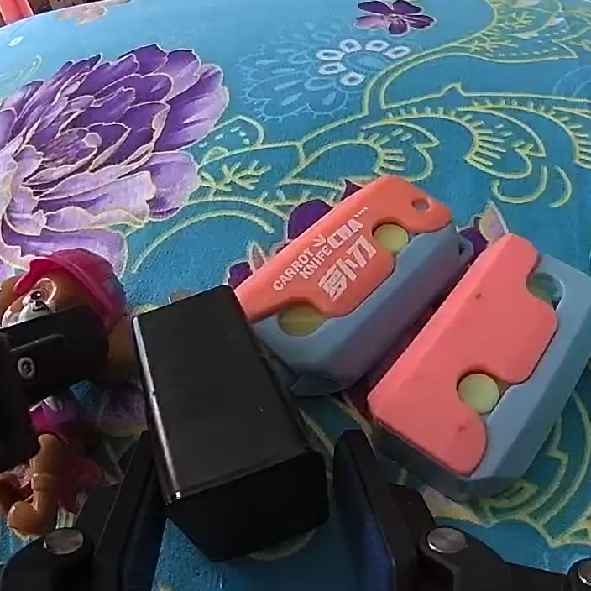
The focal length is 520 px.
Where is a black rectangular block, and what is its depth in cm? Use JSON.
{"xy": [226, 408], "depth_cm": 9.7}
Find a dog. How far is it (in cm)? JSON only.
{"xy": [66, 282], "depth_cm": 13.1}
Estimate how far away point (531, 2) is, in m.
0.231
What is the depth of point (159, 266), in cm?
17.4
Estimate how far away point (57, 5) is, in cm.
112.8
